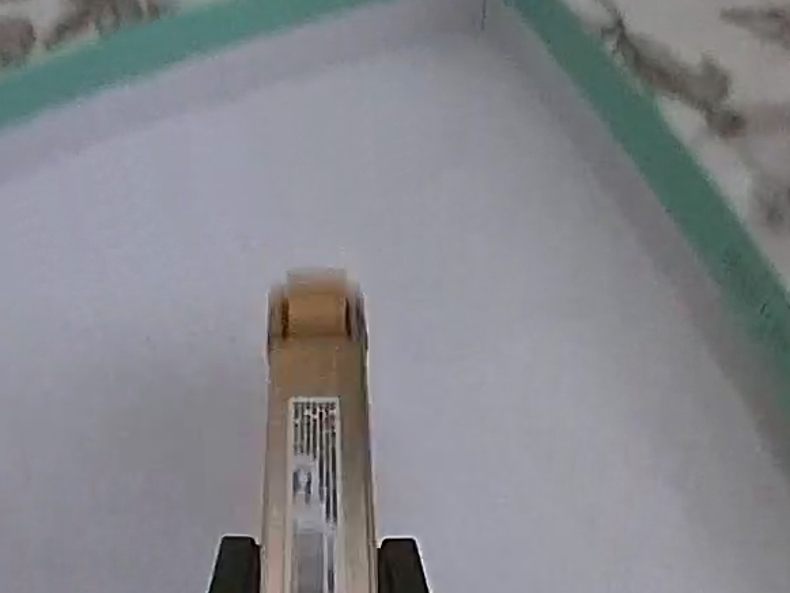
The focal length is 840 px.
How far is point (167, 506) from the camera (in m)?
0.162
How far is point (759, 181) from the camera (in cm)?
19.3
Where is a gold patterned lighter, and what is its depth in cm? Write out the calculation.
Pixel: (321, 472)
Edges: (261, 521), (375, 521)
Apparent size = 375 - 261 = 114 px
True size: about 1.5 cm
Distance = focal length * true size / apparent size = 840 * 1.5 / 114 = 11.1 cm
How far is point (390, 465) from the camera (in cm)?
16.3
